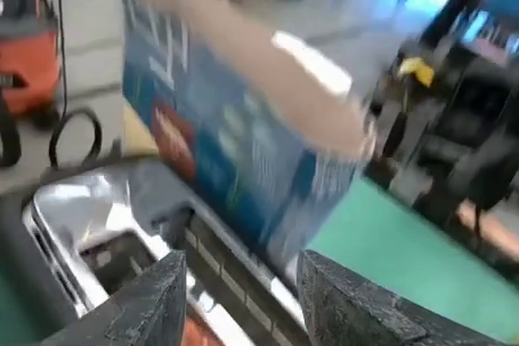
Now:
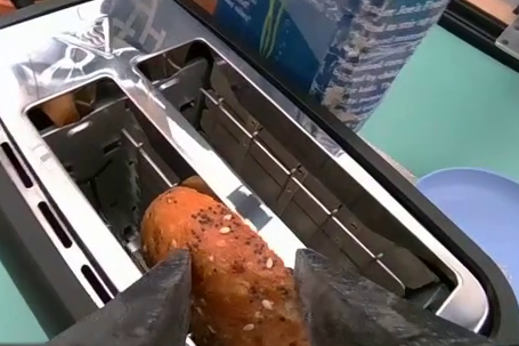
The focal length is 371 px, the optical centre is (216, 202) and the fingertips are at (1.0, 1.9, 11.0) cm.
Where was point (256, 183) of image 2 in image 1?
[221, 296]
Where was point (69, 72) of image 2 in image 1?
[106, 225]
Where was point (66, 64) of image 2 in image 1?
[103, 219]
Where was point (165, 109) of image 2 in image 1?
[165, 246]
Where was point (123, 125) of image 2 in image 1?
[134, 254]
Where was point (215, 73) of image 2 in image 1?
[195, 220]
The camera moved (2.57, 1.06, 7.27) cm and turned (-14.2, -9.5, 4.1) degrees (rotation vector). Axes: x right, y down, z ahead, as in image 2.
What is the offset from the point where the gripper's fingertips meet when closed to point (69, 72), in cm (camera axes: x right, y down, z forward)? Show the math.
In image 1: (106, 225)
Lens distortion: small
Without the rotation = (106, 225) rotated by (14.2, 9.5, -4.1) degrees = (168, 138)
Disparity in x = 168 - 69 = 99 px
Pixels from centre = 168 - 216 = -48 px
Depth = (focal length × move right - pixels from centre × move ahead) / disparity = (371 × 2.57 - (-48) × 7.27) / 99 = (953.47 - (-348.96)) / 99 = 1302.43 / 99 = 13.2 cm
Right of the camera = (x - centre x) × depth / focal length = (69 - 216) × 13.2 / 371 = -5.2 cm
Down from the camera = (y - centre y) × depth / focal length = (72 - 202) × 13.2 / 371 = -4.6 cm
From the fingertips = (right, down, depth) - fingertips = (-5.2, -4.6, 13.2) - (1.0, 1.9, 11.0) = (-6.2, -6.5, 2.2) cm
Between the fingers? no
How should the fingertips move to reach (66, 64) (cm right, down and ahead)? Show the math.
In image 1: (103, 219)
Lens distortion: small
Without the rotation = (103, 219) rotated by (14.2, 9.5, -4.1) degrees = (165, 133)
Disparity in x = 165 - 66 = 99 px
Pixels from centre = 165 - 216 = -51 px
Depth = (focal length × move right - pixels from centre × move ahead) / disparity = (371 × 2.57 - (-51) × 7.27) / 99 = (953.47 - (-370.77)) / 99 = 1324.24 / 99 = 13.4 cm
Right of the camera = (x - centre x) × depth / focal length = (66 - 216) × 13.4 / 371 = -5.4 cm
Down from the camera = (y - centre y) × depth / focal length = (64 - 202) × 13.4 / 371 = -5.0 cm
From the fingertips = (right, down, depth) - fingertips = (-5.4, -5.0, 13.4) - (1.0, 1.9, 11.0) = (-6.4, -6.9, 2.4) cm
Between the fingers? no
